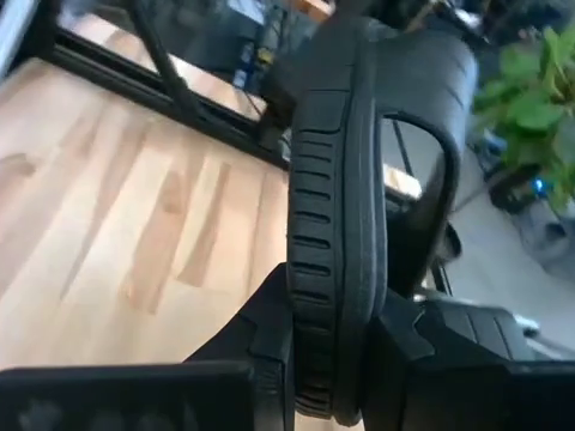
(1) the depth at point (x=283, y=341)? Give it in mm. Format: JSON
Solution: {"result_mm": 66}
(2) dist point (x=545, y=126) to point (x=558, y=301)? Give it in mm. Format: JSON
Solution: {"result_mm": 3054}
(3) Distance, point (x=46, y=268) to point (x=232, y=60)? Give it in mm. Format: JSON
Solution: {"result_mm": 1966}
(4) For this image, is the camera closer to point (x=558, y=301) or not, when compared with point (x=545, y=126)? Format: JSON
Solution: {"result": false}
